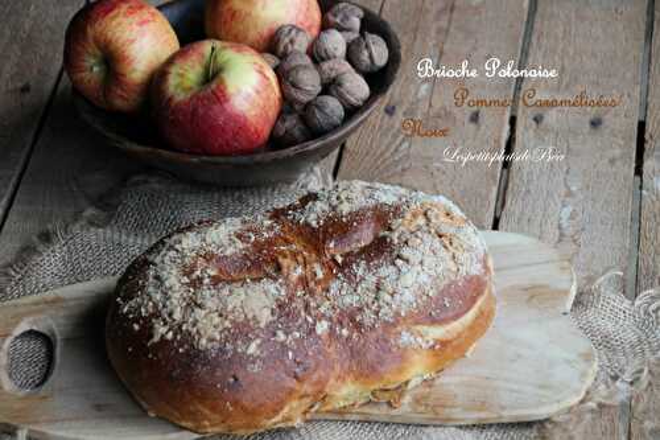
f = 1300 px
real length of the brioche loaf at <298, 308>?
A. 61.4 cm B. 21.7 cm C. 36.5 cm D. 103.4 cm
B. 21.7 cm
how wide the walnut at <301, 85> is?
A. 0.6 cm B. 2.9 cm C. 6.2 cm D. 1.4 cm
B. 2.9 cm
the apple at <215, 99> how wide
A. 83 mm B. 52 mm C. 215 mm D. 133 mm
A. 83 mm
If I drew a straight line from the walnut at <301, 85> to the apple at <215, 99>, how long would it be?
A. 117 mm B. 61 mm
B. 61 mm
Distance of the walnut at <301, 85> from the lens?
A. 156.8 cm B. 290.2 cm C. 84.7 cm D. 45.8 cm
C. 84.7 cm
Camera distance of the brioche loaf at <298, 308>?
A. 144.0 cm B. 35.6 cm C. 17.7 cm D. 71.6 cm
D. 71.6 cm
